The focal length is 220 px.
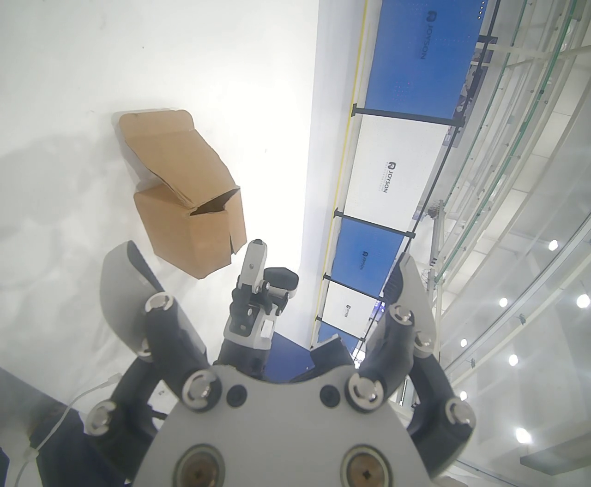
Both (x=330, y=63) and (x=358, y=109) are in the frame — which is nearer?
(x=330, y=63)

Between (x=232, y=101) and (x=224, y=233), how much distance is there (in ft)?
0.63

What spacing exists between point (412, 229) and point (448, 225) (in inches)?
141.18

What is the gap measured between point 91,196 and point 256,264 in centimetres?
16.4

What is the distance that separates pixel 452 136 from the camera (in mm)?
2348

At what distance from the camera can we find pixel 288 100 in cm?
40.8

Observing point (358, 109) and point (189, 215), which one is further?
point (358, 109)

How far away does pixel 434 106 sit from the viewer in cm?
229.6

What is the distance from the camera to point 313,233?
3.05 metres

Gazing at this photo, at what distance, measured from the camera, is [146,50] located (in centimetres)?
18.7

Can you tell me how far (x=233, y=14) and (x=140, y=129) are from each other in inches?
7.54

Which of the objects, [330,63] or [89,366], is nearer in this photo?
[89,366]

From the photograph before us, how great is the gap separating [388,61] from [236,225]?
316.1 centimetres

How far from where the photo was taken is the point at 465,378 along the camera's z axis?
4903 mm

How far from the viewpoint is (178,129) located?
22.8cm

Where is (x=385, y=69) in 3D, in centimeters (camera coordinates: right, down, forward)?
(111.9, -197.8, 241.8)

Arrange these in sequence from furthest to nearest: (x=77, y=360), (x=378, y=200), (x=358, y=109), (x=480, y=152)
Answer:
(x=480, y=152), (x=378, y=200), (x=358, y=109), (x=77, y=360)

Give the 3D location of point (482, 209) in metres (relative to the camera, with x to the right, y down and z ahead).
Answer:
(4.585, -0.787, 4.986)

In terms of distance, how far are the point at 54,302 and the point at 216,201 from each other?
17.7cm

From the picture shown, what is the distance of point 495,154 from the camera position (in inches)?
179.12

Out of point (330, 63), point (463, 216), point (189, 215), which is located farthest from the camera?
point (463, 216)

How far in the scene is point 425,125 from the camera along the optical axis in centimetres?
237.9

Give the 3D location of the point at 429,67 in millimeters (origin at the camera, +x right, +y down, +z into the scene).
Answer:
(1486, -1845, 2174)
